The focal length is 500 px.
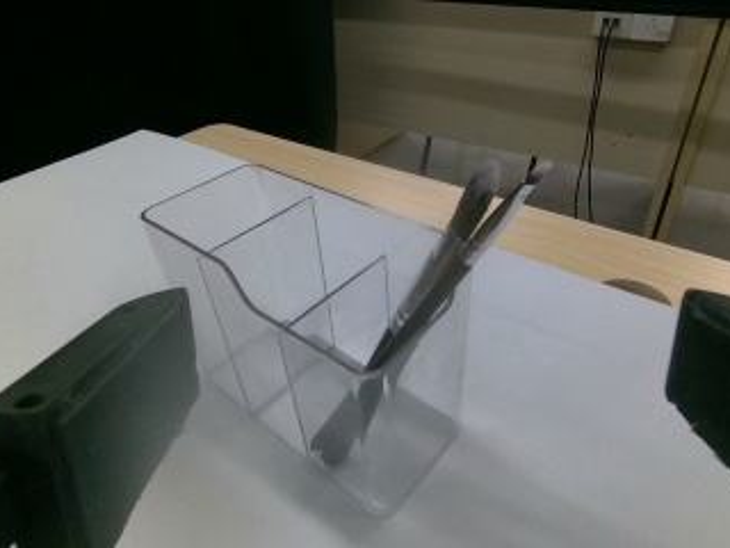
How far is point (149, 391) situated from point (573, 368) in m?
0.227

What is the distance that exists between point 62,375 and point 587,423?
221mm

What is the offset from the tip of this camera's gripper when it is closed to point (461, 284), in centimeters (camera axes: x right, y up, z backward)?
(1.9, 0.3, -5.6)

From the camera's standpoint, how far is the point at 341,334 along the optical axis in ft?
0.658

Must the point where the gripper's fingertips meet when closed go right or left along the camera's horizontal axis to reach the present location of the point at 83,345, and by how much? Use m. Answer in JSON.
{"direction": "left", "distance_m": 0.052}

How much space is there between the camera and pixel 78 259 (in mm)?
371

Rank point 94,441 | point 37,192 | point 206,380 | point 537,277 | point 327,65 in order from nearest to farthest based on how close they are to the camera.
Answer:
1. point 94,441
2. point 206,380
3. point 537,277
4. point 37,192
5. point 327,65

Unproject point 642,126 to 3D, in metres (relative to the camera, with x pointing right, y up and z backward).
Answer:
(0.704, 0.374, -1.219)

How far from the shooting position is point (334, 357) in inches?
6.14

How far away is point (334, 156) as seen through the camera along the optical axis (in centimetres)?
54.1

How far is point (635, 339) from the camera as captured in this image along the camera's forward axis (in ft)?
0.862

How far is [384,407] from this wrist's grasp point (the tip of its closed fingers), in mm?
60

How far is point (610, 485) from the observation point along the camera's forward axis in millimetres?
200

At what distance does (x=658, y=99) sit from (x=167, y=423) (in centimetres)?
139.4

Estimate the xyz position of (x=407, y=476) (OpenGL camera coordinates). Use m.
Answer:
(0.017, -0.080, -0.195)

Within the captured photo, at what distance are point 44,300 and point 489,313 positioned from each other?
28.7 centimetres

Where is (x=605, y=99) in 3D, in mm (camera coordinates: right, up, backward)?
(615, 446, -1232)

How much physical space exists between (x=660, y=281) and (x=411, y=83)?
134.4 cm

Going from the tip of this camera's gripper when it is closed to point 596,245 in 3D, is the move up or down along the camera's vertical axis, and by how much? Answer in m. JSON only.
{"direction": "up", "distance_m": 0.028}

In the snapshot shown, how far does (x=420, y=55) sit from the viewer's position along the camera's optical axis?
1468 millimetres

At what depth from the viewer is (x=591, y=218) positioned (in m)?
1.561

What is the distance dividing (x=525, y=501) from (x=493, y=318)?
110mm

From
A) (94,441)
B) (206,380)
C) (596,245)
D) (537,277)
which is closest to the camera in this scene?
(94,441)

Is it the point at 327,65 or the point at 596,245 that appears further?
the point at 327,65

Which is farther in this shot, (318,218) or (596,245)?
(596,245)

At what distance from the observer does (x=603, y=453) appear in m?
0.211

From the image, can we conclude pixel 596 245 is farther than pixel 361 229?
Yes
